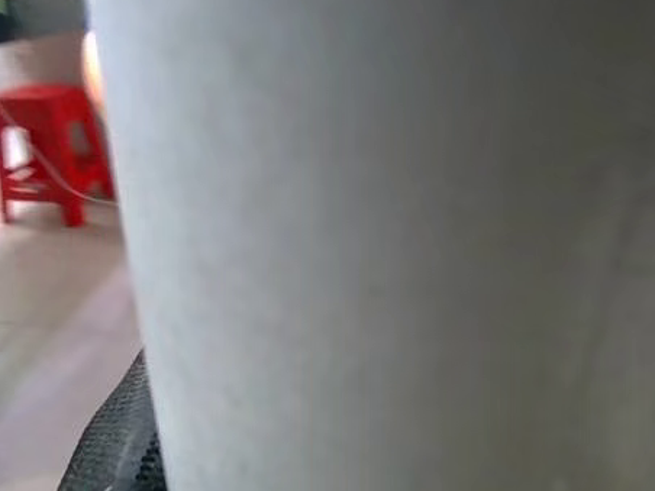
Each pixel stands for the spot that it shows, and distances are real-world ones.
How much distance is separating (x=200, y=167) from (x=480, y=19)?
0.024 meters

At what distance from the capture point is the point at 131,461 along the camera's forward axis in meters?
0.060

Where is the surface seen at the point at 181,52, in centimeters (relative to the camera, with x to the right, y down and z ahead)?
(-1.1, -1.5, 4.3)

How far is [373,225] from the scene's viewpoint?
46 mm

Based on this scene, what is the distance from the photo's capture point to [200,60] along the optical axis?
0.043m

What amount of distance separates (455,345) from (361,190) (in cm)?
1.6

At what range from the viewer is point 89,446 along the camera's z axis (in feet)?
0.201

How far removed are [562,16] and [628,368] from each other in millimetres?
32

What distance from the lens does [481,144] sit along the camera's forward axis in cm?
4.3

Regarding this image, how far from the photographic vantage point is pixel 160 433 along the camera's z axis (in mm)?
60

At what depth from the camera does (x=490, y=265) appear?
47mm

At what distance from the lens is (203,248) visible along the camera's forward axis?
1.95 inches

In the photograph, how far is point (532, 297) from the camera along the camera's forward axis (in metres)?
0.048

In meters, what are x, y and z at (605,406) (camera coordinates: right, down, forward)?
(0.025, 0.015, 0.055)

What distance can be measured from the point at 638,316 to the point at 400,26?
1.26 inches

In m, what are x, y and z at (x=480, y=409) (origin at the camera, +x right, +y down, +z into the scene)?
(0.013, 0.014, 0.052)
